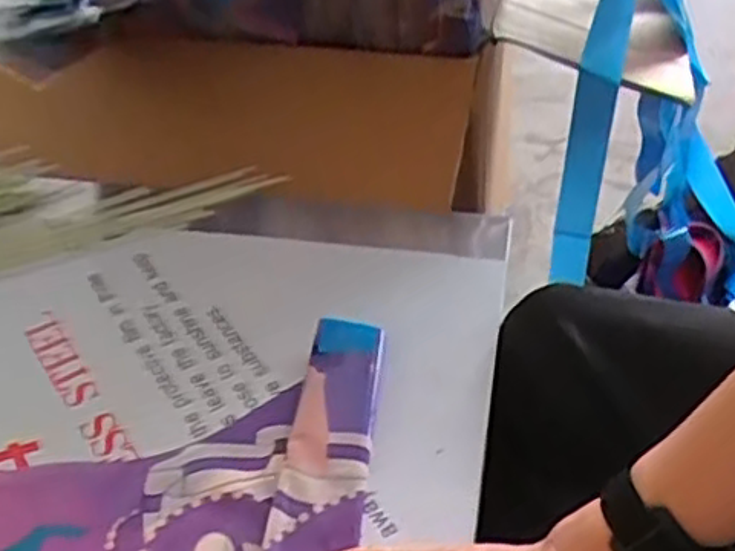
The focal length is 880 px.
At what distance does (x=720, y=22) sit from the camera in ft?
5.319

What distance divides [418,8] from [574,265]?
314 millimetres

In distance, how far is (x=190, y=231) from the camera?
694 millimetres

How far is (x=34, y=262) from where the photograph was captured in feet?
2.250

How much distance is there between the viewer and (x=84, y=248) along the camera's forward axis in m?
0.694

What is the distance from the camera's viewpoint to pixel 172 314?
63.6 centimetres

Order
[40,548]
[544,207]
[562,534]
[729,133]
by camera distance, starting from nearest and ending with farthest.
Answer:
1. [562,534]
2. [40,548]
3. [544,207]
4. [729,133]

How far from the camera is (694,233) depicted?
3.423ft

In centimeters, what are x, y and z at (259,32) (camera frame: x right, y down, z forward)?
(-9.2, -20.9, 77.1)

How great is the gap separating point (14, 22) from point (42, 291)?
190 mm

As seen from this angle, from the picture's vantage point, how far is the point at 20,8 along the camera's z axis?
63.2 cm

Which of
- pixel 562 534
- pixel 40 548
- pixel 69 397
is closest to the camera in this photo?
pixel 562 534

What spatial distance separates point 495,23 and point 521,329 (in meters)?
0.313

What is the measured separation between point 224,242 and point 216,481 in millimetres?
220

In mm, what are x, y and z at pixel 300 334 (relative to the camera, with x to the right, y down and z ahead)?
(-48, 43, 645)

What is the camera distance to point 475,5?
0.731 m

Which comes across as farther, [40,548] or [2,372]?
[2,372]

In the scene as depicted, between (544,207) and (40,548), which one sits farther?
(544,207)

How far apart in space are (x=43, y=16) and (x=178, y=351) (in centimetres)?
25.0

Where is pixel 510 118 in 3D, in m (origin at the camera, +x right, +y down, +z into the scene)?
(0.235, -0.257, 1.432)

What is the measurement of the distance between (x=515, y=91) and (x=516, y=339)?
903 millimetres

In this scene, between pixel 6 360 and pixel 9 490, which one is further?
pixel 6 360

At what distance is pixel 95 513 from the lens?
52.5 centimetres
